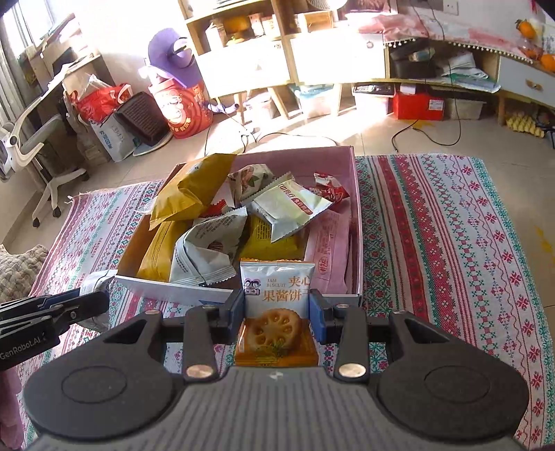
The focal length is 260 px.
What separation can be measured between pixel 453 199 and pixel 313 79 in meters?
0.89

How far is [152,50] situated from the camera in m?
0.84

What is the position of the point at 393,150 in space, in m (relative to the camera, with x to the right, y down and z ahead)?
(0.432, -0.313, 0.841)

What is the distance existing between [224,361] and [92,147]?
5.887ft

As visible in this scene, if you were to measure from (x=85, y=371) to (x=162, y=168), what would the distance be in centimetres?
125.7

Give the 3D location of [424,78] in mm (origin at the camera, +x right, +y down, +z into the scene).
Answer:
(609, -640, 776)

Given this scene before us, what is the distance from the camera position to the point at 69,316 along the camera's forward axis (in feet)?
0.44

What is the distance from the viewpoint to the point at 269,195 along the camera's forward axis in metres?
0.25

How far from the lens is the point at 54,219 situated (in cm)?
117.9

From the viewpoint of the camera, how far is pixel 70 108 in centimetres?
105.9

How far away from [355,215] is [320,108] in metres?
1.01

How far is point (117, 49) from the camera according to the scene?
104.8cm

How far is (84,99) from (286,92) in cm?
119.3

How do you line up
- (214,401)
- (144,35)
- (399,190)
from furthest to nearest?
(144,35)
(399,190)
(214,401)

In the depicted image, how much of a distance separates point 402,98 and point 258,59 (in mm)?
619

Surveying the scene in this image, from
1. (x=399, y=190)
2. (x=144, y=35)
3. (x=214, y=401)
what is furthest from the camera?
(x=144, y=35)

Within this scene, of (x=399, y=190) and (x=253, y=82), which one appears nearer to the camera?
(x=399, y=190)

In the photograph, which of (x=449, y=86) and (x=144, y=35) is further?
(x=144, y=35)

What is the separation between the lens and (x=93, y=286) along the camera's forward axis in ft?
0.56

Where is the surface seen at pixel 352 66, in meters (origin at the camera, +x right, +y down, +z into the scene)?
(0.307, -0.673, 0.832)

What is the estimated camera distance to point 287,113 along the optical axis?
1.13 meters

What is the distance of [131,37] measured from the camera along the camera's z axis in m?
0.99

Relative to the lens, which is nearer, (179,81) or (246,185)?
(246,185)
